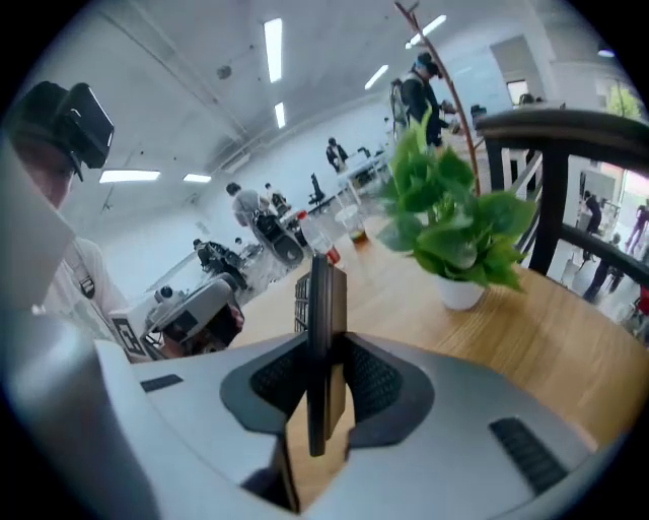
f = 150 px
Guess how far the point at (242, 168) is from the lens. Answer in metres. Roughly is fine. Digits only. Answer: 4.46
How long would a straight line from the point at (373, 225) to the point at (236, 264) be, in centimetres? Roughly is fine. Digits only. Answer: 312
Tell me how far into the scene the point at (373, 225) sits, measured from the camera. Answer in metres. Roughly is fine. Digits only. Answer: 0.66
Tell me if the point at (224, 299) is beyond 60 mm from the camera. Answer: yes
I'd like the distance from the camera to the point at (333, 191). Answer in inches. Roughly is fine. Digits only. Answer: 210
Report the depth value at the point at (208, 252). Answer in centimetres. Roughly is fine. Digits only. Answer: 262
